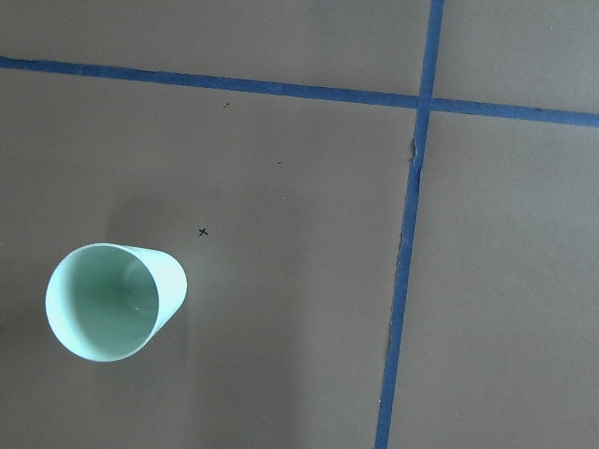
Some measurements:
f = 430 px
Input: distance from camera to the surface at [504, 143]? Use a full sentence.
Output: The surface at [504, 143] appears at a camera distance of 0.341 m.
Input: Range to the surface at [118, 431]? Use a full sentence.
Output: From the viewpoint of this photo, the surface at [118, 431] is 0.362 m away.
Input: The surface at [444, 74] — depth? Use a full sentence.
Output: The surface at [444, 74] appears at a camera distance of 0.344 m.
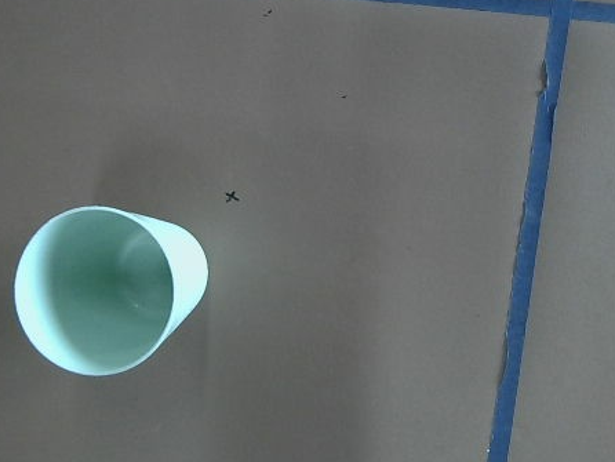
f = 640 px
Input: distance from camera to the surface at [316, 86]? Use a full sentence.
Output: The surface at [316, 86] appears at a camera distance of 0.354 m.
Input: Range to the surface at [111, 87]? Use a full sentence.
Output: From the viewpoint of this photo, the surface at [111, 87] is 0.371 m away.
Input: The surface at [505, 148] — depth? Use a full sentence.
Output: The surface at [505, 148] appears at a camera distance of 0.341 m.
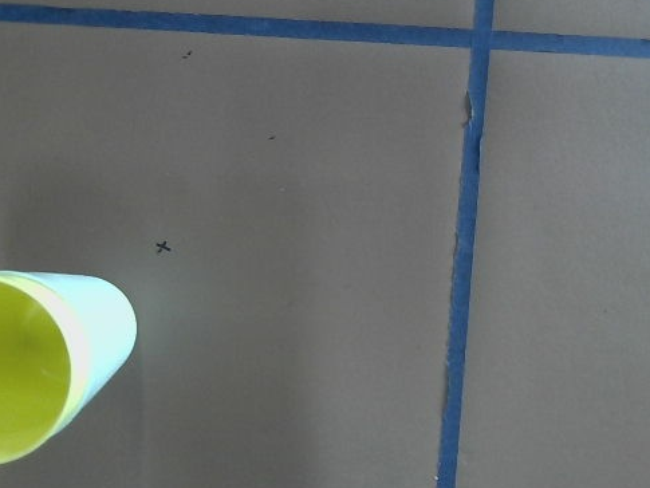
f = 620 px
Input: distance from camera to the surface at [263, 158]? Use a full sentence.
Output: The surface at [263, 158] appears at a camera distance of 0.340 m.
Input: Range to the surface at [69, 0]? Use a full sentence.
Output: From the viewpoint of this photo, the surface at [69, 0] is 0.342 m away.
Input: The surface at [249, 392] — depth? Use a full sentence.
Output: The surface at [249, 392] appears at a camera distance of 0.346 m.
